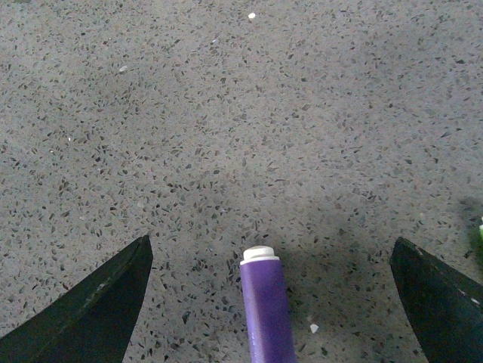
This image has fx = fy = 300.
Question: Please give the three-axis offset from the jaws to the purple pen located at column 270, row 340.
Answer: right: 0.001 meters; down: 0.027 meters; back: 0.015 meters

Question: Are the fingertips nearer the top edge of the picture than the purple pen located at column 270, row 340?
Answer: yes

